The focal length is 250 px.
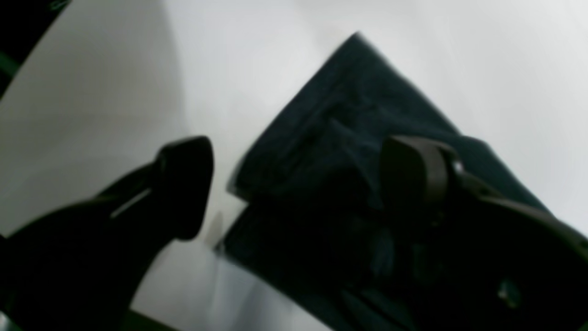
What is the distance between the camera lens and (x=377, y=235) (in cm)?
16.7

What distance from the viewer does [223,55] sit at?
161 mm

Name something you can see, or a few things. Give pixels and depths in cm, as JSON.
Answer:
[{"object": "table", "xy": [459, 46], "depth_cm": 20.8}]

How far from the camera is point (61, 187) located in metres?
0.135

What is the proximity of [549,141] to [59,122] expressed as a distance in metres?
0.373

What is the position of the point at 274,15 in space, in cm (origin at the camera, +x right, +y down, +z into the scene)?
(-1.7, -10.5, 17.2)

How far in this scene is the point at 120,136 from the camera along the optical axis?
144mm

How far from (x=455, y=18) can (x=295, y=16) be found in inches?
5.53

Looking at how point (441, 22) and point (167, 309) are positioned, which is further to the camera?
point (441, 22)

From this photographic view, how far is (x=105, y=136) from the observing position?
0.466 feet

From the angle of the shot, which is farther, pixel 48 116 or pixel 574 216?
pixel 574 216

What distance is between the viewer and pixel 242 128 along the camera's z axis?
161mm

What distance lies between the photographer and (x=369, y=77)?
0.589 feet

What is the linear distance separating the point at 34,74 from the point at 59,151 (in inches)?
1.79

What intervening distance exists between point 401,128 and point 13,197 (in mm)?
238

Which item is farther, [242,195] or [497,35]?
[497,35]

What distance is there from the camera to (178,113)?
15.2 centimetres

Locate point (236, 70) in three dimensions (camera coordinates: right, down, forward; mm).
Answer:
(-41, -64, 163)
